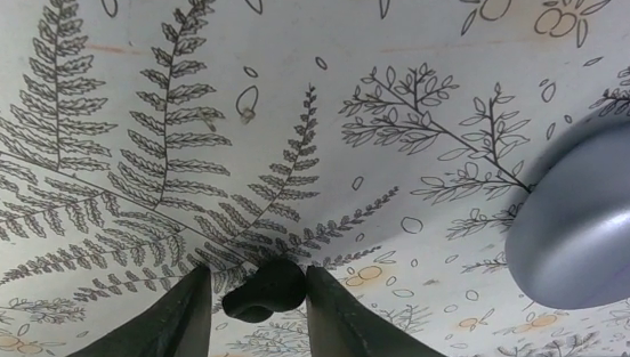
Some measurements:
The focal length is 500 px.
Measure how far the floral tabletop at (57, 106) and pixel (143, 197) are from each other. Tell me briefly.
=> The floral tabletop at (57, 106) and pixel (143, 197) are 31 millimeters apart.
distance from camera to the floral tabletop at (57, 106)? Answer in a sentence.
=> In camera coordinates, the floral tabletop at (57, 106) has a depth of 89 millimeters.
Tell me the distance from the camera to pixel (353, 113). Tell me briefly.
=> Pixel (353, 113) is at a depth of 108 millimeters.
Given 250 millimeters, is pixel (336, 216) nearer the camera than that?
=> yes
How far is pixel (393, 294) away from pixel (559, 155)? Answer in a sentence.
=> Measured point to point, pixel (393, 294) and pixel (559, 155) are 75 millimeters apart.
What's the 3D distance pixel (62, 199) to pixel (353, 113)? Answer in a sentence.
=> A straight line from pixel (62, 199) to pixel (353, 113) would be 68 millimeters long.
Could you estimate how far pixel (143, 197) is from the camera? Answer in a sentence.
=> The distance from the camera to pixel (143, 197) comes out to 113 millimeters.
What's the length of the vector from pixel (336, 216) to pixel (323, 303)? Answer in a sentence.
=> The real-world distance between pixel (336, 216) and pixel (323, 303) is approximately 29 millimeters.
